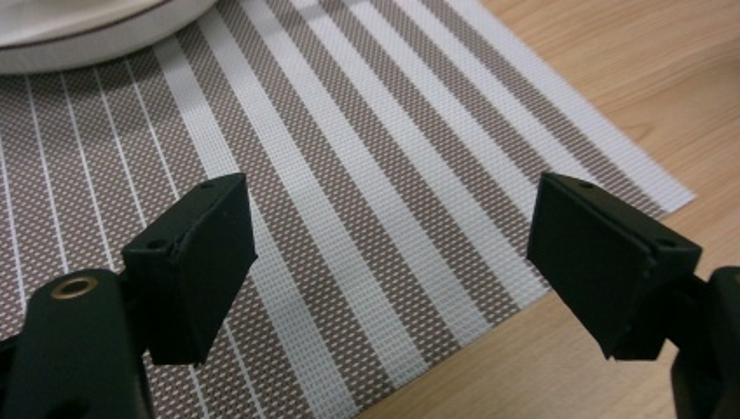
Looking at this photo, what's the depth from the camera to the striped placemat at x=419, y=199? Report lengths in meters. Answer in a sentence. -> The striped placemat at x=419, y=199 lies at roughly 0.134 m from the camera.
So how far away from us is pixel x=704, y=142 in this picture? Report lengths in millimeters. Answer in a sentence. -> Seen from the camera, pixel x=704, y=142 lies at a depth of 151 mm.
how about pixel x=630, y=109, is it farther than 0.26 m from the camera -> no
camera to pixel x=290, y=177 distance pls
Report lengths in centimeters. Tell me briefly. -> Looking through the camera, pixel x=290, y=177 is about 13.7 cm away.
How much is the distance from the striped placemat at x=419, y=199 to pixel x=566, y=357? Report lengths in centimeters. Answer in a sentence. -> The vector from the striped placemat at x=419, y=199 to pixel x=566, y=357 has a length of 6.6 cm.
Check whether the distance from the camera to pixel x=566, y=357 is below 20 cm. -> yes
